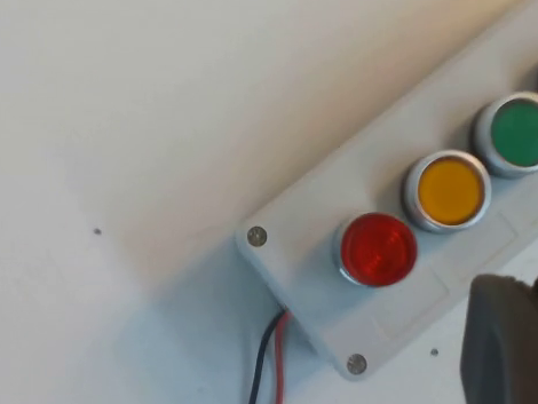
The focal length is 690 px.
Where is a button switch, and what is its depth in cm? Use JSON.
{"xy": [378, 248], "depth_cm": 24.5}
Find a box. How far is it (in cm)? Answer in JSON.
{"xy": [295, 239], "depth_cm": 26.5}
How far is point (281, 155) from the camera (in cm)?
33.7
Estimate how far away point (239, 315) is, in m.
0.330
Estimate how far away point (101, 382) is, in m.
0.326
